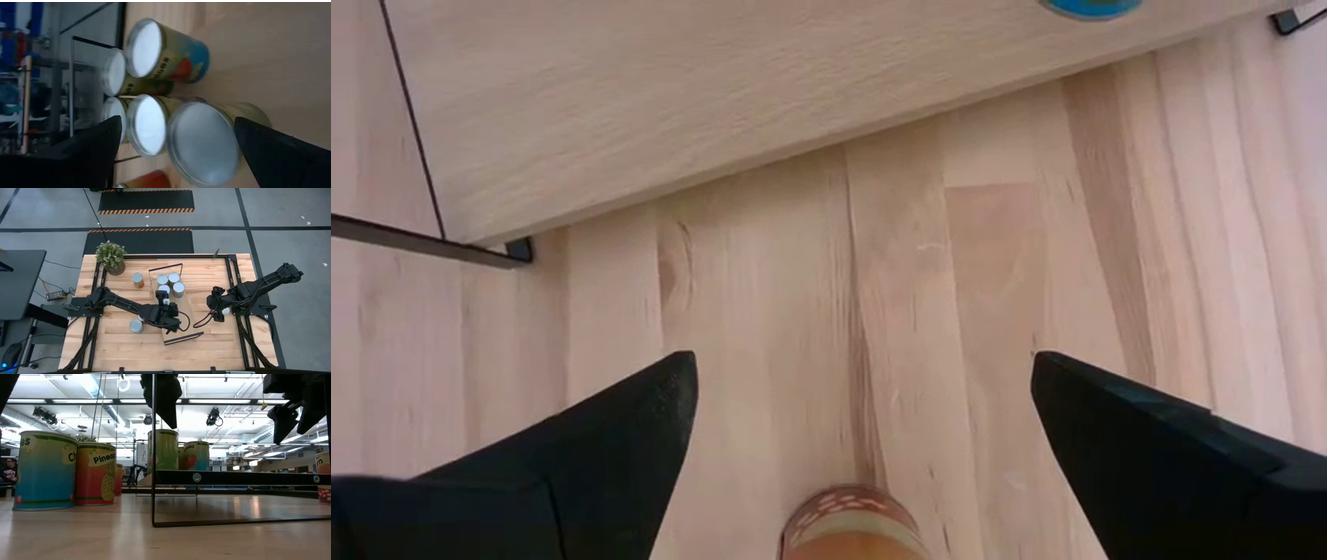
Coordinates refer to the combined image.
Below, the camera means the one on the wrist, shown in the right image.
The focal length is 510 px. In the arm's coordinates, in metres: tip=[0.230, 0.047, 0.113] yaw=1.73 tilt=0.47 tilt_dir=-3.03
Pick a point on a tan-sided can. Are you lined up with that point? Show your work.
Tan-sided can: at (853, 534)
Where the gripper would land: (843, 353)
Offset right in the image ≈ 0.002 m
Offset up in the image ≈ -0.066 m
Image right, in the arm's axes = (cos(yaw), sin(yaw)) = (cos(1.73), sin(1.73)) = (-0.159, 0.987)
Image up, in the arm's axes = (-sin(yaw), cos(yaw)) = (-0.987, -0.159)
Move = offset right × image right + offset up × image up = 0.002 × (-0.159, 0.987) + (-0.066) × (-0.987, -0.159) = (0.065, 0.012) m
Target = tip + move = (0.230, 0.047) + (0.065, 0.012) = (0.295, 0.059) m
Distance to move = √(0.065² + 0.012²) = 0.066 m
Lined up (within 0.02 m)? 0.066 ≥ 0.02, so no
